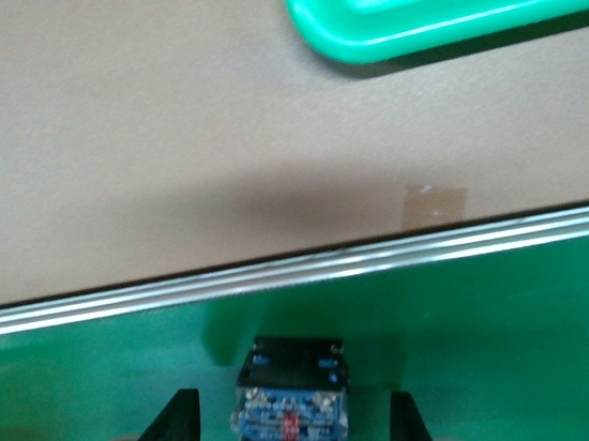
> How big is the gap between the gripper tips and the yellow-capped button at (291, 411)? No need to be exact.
My estimate: 2 inches.
